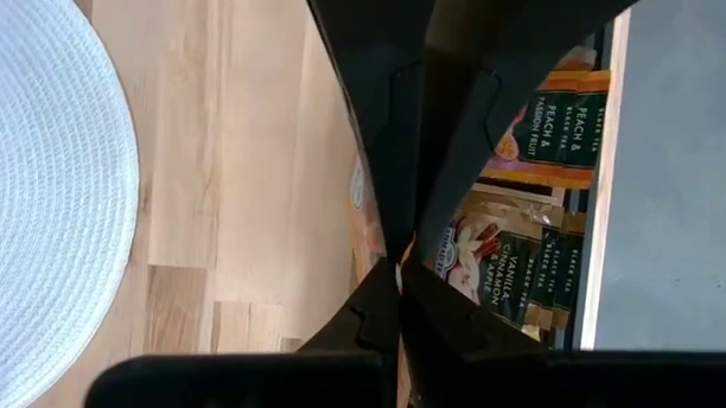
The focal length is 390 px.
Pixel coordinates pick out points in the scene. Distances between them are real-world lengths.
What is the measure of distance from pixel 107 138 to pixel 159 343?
138 millimetres

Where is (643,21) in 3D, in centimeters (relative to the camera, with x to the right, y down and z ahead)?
(82.9, -53.8, 112.0)

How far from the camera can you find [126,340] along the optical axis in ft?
0.826

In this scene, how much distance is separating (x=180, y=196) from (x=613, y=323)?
132.2cm

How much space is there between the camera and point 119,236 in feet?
0.814

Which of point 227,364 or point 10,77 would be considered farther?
point 10,77

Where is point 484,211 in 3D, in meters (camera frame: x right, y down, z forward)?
(0.067, 0.004, 0.210)

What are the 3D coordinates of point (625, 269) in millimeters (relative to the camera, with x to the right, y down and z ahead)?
(801, 201, 1153)

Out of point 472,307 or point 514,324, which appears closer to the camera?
point 472,307

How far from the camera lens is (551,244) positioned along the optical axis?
20.7cm

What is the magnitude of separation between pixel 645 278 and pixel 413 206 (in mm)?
1389

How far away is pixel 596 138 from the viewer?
8.21 inches

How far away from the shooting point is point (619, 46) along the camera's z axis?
10.40 inches

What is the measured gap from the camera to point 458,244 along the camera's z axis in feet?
0.710

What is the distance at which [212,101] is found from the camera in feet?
0.828

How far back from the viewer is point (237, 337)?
259mm

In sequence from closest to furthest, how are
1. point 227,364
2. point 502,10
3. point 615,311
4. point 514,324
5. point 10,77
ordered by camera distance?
1. point 227,364
2. point 502,10
3. point 514,324
4. point 10,77
5. point 615,311

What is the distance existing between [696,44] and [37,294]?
1.595 meters

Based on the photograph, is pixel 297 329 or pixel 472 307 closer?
pixel 472 307

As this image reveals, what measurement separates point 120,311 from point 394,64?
0.866 ft

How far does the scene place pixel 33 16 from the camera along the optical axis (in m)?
0.238

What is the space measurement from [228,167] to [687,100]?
1.416m

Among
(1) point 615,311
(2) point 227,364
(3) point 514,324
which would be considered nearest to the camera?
(2) point 227,364
